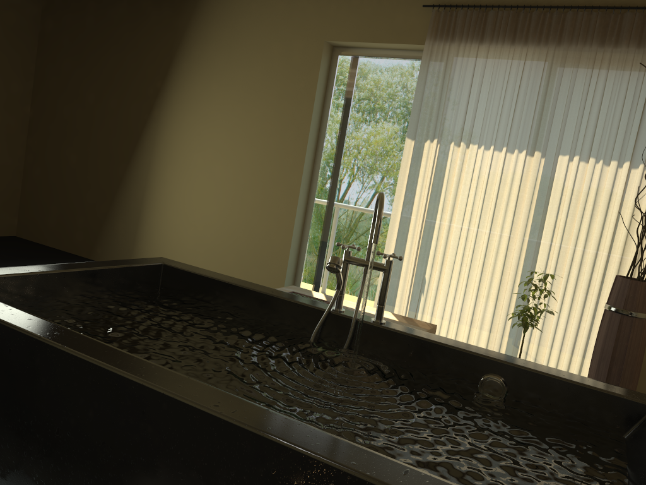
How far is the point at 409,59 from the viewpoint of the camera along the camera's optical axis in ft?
14.3

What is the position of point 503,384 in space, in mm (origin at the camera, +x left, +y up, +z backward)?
(-565, -469, -1748)

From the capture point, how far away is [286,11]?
4.68 metres

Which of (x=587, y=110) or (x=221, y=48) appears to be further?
(x=221, y=48)

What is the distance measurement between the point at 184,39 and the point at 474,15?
268 cm

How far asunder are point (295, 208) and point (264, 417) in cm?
363

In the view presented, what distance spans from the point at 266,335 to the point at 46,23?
220 inches

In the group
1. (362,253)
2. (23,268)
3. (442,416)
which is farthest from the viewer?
(362,253)

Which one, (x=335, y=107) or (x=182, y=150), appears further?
(x=182, y=150)

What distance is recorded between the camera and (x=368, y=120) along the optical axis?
453cm

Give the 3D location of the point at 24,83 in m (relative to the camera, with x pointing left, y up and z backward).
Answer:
(3.25, 1.64, -6.10)

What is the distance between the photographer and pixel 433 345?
1864 mm

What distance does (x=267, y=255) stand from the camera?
189 inches

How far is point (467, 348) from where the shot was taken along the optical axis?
6.04 feet

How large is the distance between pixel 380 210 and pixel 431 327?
2002 millimetres

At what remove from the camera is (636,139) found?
11.4 feet

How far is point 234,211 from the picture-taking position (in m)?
4.95

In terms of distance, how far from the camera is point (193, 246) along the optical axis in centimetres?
517

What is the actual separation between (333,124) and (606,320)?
2.63 metres

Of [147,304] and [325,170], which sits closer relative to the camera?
[147,304]

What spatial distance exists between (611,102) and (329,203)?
2196mm

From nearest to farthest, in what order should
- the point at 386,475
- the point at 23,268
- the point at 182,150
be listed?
the point at 386,475
the point at 23,268
the point at 182,150

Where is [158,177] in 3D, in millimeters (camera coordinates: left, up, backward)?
(1579, 538, -5355)
